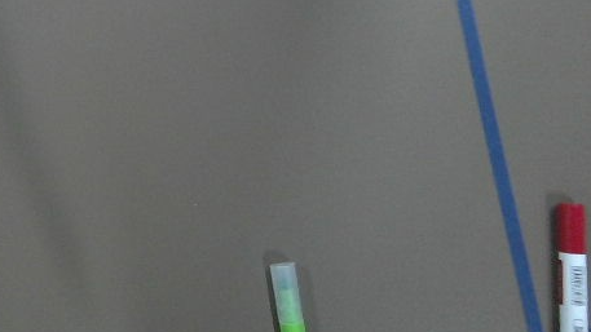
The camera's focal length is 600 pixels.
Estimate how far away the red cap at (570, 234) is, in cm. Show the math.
Physical span ≈ 3.1 cm
Edges: (570, 203), (570, 252)
Span in pixels = 252 − 203 = 49 px
Distance = focal length × physical span ÷ span in pixels = 600 × 3.1 ÷ 49 = 38.0 cm
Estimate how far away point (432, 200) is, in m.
0.39
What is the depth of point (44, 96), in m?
0.40
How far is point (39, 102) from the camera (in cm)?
39.9
